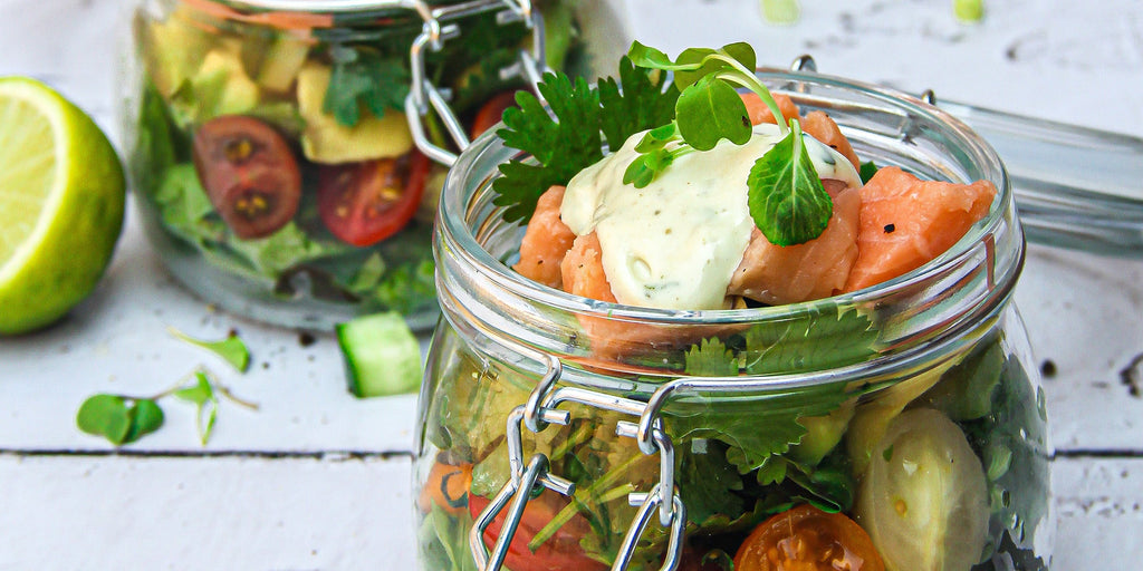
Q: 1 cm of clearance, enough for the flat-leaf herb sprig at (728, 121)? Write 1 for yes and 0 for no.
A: 0
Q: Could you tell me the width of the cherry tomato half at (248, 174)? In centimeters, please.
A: Around 2.3 cm.
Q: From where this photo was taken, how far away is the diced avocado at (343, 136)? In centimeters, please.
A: Around 40.5 cm.
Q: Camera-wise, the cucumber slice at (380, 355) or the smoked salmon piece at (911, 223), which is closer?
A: The smoked salmon piece.
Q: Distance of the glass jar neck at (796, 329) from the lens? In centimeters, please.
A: Around 26.2 cm.
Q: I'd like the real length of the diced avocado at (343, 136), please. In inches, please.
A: Around 1.1 in.
